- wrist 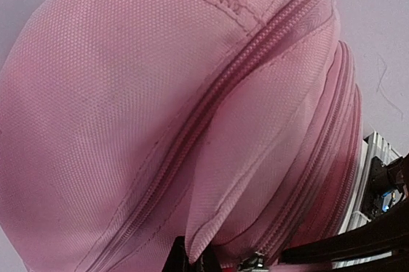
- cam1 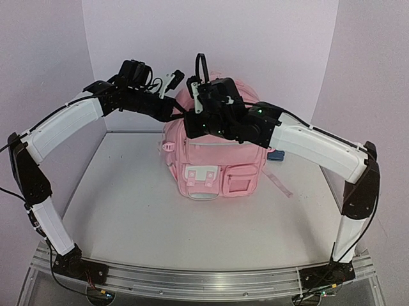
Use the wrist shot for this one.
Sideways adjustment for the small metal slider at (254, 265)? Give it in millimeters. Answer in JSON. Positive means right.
{"right_mm": 23}

